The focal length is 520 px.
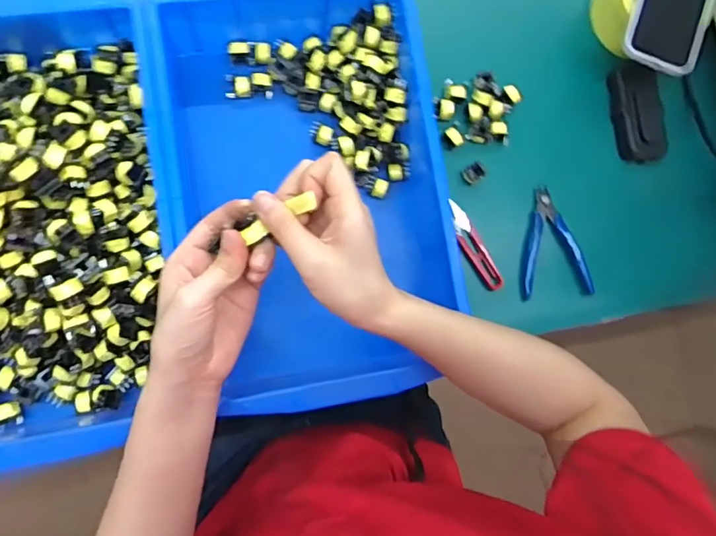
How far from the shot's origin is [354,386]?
1.375 ft

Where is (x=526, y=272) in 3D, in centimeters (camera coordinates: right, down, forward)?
(17.5, 0.5, 53.8)

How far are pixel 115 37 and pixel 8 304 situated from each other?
25.4 centimetres

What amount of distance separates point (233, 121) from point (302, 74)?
82 mm

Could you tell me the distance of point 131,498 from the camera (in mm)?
358

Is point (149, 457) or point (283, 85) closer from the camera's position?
point (149, 457)

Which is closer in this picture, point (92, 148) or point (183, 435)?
point (183, 435)

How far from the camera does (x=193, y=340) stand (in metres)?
0.334

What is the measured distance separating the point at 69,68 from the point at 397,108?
290mm

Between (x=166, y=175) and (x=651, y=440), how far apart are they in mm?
420

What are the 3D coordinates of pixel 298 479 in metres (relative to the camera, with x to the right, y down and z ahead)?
(-0.059, 0.211, 0.515)

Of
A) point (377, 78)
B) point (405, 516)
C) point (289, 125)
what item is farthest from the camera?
point (289, 125)

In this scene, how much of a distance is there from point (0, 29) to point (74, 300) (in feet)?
0.834

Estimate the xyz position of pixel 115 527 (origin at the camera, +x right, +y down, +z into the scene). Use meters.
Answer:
(-0.171, 0.182, 0.364)

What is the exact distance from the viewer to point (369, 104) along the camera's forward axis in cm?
48.6

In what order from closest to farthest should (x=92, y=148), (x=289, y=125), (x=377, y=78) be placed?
1. (x=92, y=148)
2. (x=377, y=78)
3. (x=289, y=125)

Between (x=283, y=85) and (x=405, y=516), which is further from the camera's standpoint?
(x=283, y=85)

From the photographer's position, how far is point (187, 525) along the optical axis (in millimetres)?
399

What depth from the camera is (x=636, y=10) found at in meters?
0.496

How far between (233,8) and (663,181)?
46.9 cm

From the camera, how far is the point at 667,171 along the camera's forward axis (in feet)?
1.788

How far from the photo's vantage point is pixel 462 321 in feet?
1.303

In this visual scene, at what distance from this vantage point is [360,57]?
476mm
